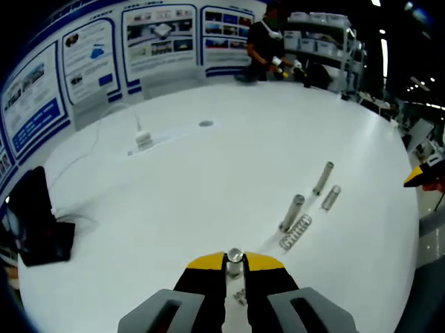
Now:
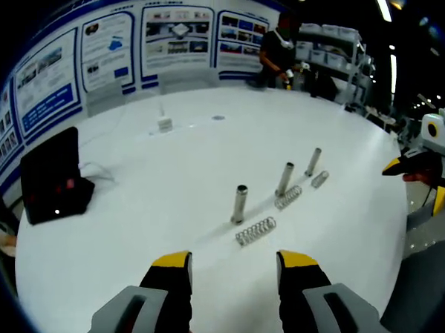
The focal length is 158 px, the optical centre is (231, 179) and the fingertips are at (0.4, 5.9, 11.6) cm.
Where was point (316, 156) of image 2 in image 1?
[327, 171]
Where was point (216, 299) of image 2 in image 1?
out of view
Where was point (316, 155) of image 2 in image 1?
[328, 170]
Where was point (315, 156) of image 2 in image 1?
[326, 172]
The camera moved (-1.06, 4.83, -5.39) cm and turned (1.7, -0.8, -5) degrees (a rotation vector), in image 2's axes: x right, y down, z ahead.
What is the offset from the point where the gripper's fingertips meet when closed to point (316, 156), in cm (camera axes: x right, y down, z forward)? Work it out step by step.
In image 1: (327, 171)
Lens distortion: too large to triangulate
Depth ≈ 24.7 cm
Right of the camera ≈ 14.9 cm
Down from the camera ≈ -4.1 cm
Offset = (right, down, depth) − fingertips = (14.9, -4.1, 24.7) − (0.4, 5.9, 11.6) = (14.5, -10.0, 13.1) cm
Between the fingers? no
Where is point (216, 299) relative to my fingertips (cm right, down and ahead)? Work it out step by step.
In image 1: out of view, so can't triangulate
Depth ≈ 12.1 cm
Right of the camera ≈ -1.5 cm
Down from the camera ≈ 11.8 cm
Offset = (right, down, depth) − fingertips = (-1.5, 11.8, 12.1) − (0.4, 5.9, 11.6) = (-1.9, 5.9, 0.5) cm
Between the fingers? no
